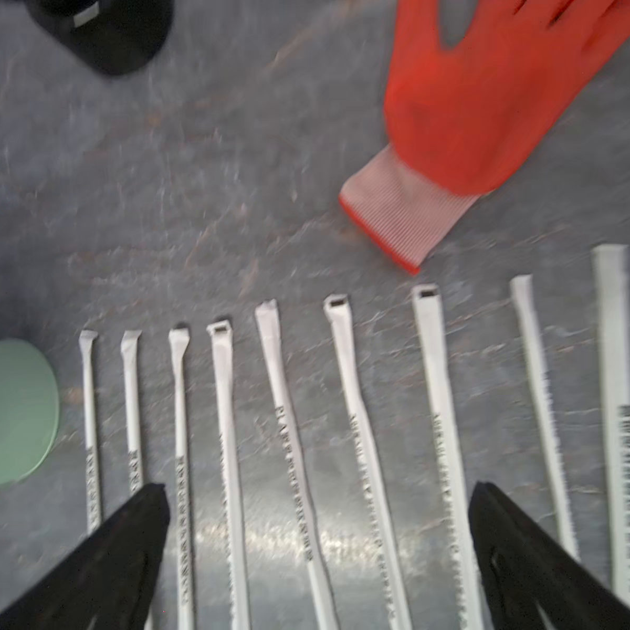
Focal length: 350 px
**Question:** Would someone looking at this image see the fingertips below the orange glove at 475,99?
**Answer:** yes

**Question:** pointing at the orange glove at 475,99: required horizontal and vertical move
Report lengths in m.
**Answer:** 0.092 metres to the right, 0.096 metres up

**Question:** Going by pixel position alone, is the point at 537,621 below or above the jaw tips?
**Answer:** below

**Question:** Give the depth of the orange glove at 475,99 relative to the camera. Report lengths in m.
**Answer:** 0.206 metres

